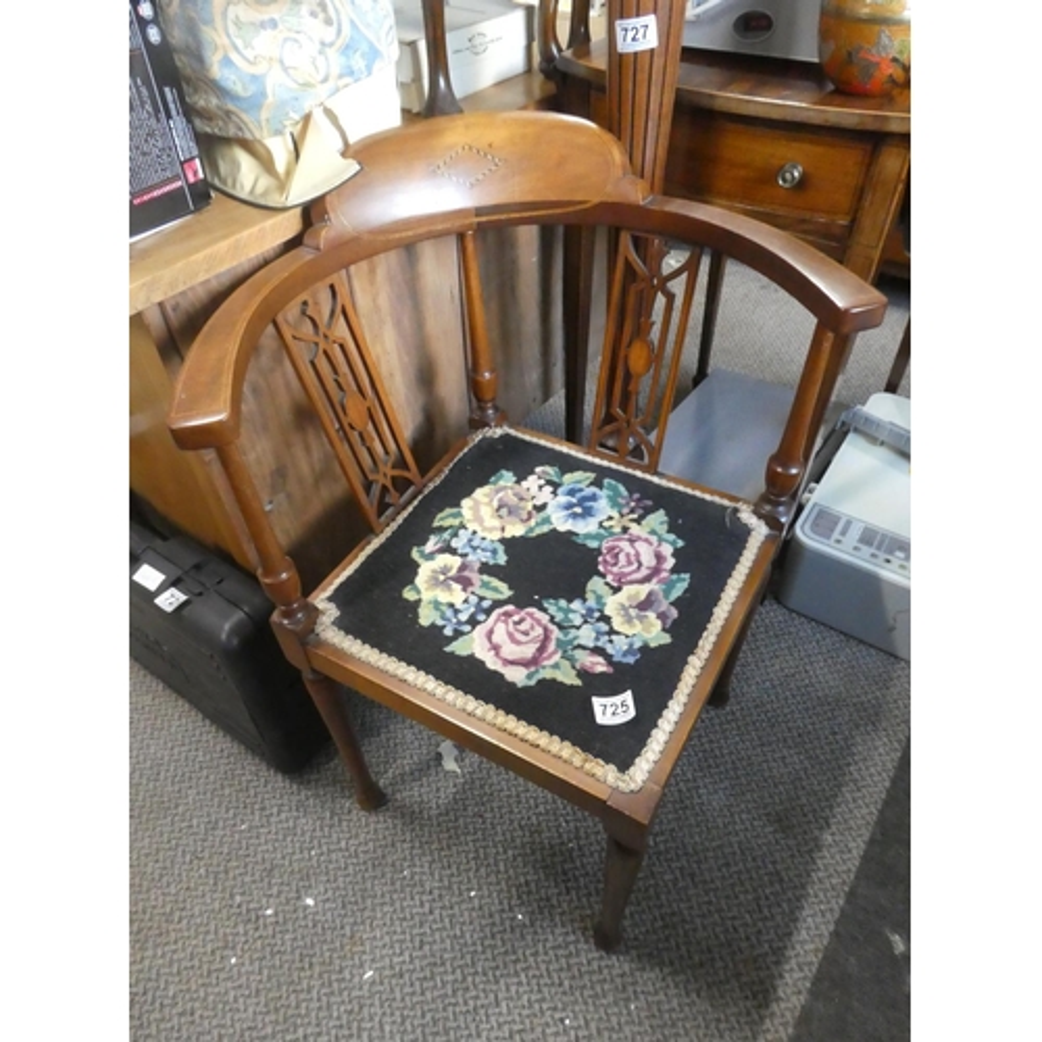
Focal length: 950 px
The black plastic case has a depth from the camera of 1038 mm.
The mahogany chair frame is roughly 646 mm across.
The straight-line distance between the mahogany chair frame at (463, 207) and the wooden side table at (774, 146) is 369 mm.
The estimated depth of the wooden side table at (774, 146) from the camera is 1077 mm.
